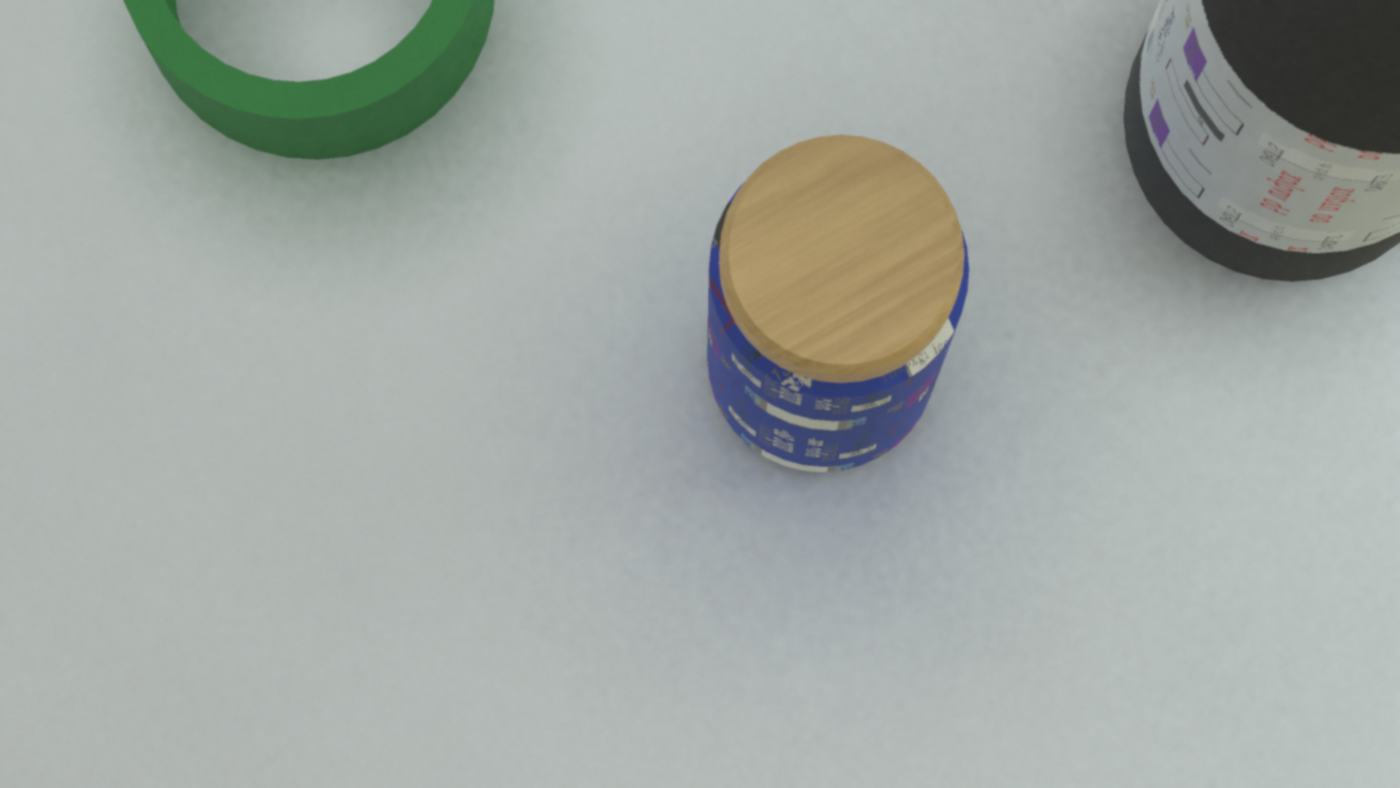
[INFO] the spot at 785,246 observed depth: 88.8 centimetres
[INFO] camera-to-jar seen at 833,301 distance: 88.6 centimetres
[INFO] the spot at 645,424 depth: 103.3 centimetres
